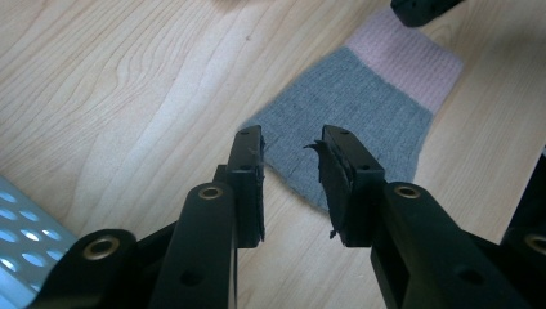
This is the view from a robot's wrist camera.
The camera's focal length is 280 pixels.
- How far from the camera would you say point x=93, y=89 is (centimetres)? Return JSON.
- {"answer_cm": 18.2}
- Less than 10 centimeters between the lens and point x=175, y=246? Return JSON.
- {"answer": true}
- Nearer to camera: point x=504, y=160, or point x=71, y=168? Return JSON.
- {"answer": "point x=71, y=168"}
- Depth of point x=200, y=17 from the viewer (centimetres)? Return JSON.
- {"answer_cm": 20.6}
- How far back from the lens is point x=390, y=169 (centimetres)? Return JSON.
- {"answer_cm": 19.2}
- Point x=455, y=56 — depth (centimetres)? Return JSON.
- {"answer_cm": 22.9}
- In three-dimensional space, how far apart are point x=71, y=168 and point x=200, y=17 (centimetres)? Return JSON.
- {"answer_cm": 13.5}
